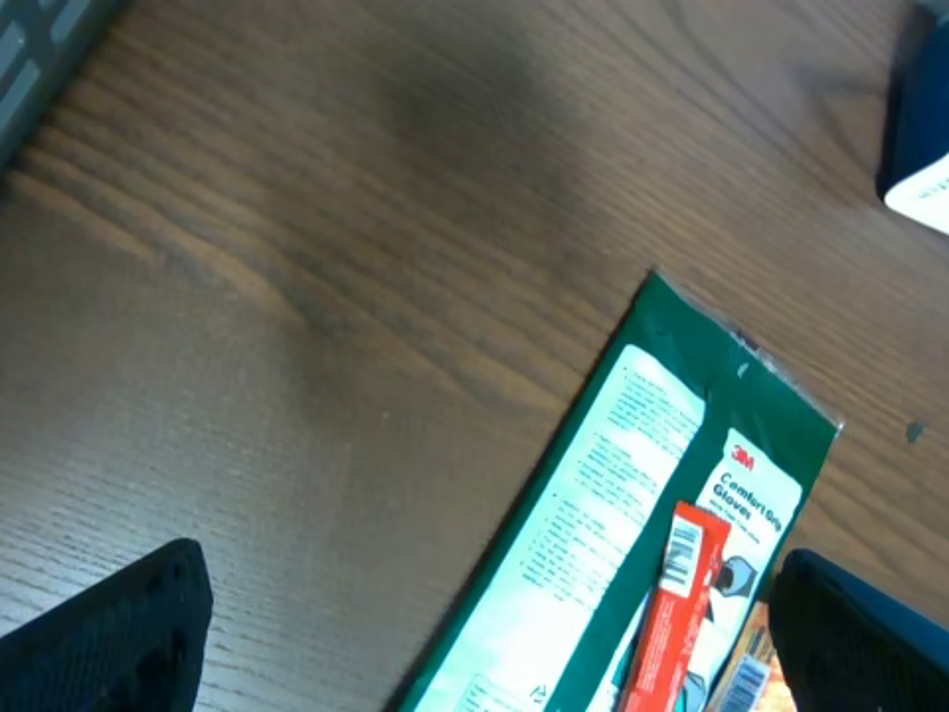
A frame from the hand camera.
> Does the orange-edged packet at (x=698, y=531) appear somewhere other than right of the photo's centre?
no
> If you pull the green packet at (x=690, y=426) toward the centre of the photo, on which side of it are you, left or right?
left
